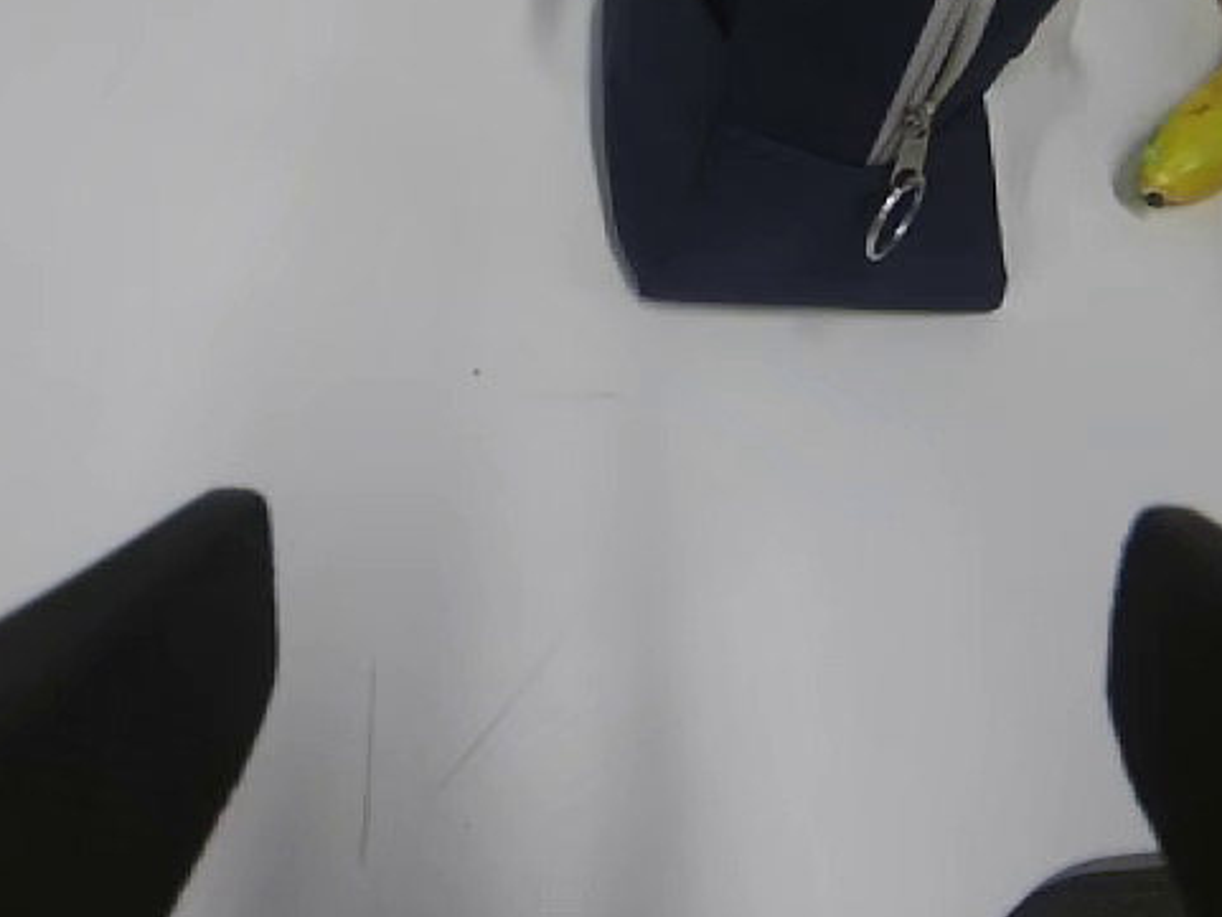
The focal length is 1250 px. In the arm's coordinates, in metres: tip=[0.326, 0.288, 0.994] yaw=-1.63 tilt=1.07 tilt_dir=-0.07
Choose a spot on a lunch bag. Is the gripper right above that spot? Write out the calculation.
Lunch bag: at (847, 1)
Spot straight below the gripper: below the picture
Error right in the picture ≈ 0.046 m
Error up in the picture ≈ 0.246 m
Picture right, in the arm's axes = (cos(yaw), sin(yaw)) = (cos(-1.63), sin(-1.63)) = (-0.059, -0.998)
Picture up, in the arm's axes = (-sin(yaw), cos(yaw)) = (0.998, -0.059)
Move = error right × picture right + error up × picture up = 0.046 × (-0.059, -0.998) + 0.246 × (0.998, -0.059) = (0.243, -0.060) m
Target = tip + move = (0.326, 0.288) + (0.243, -0.060) = (0.569, 0.228) m
Length of the move = √(0.243² + (-0.060)²) = 0.250 m
Lined up (within 0.02 m)? 0.250 ≥ 0.02, so no
